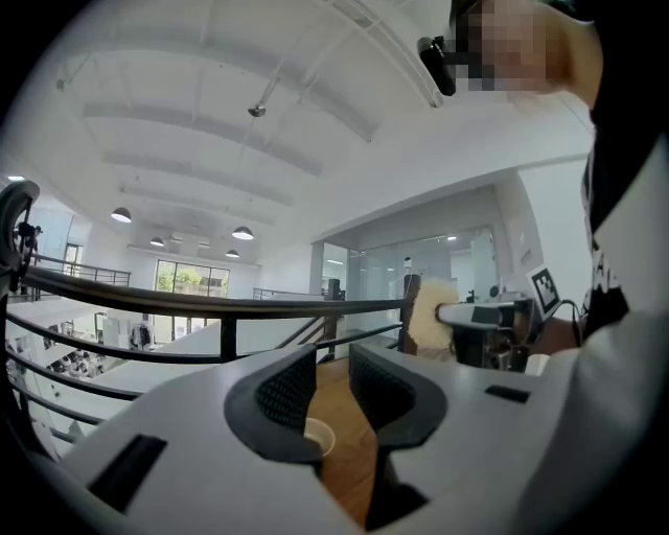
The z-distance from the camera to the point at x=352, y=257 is 16.4 ft.
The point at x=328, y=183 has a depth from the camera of 10.5 ft.
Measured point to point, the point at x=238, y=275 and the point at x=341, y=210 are 18.4 ft apart.
